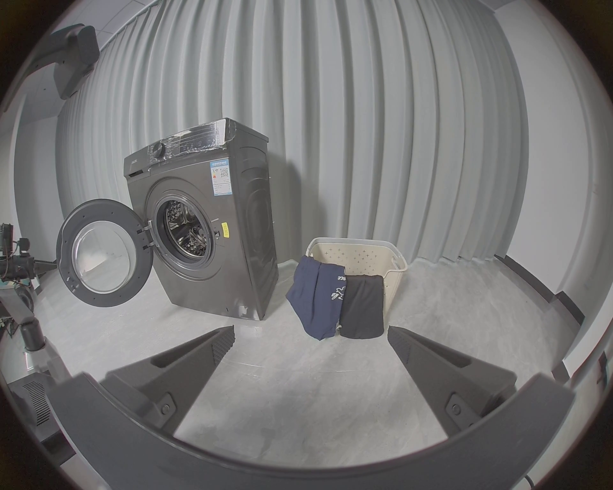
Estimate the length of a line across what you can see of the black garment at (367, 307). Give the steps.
Real size ≈ 15.3 cm
Edges: (341, 307), (383, 307)
Size in pixels = 383 - 341 = 42 px
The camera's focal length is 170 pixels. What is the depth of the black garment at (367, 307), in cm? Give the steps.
Depth = focal length × real size / size in pixels = 170 × 15.3 / 42 = 61.9 cm
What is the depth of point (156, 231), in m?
0.578
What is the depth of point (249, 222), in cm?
60.1
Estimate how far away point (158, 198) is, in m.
0.515
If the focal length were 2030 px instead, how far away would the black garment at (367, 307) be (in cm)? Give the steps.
Depth = focal length × real size / size in pixels = 2030 × 15.3 / 42 = 739.5 cm
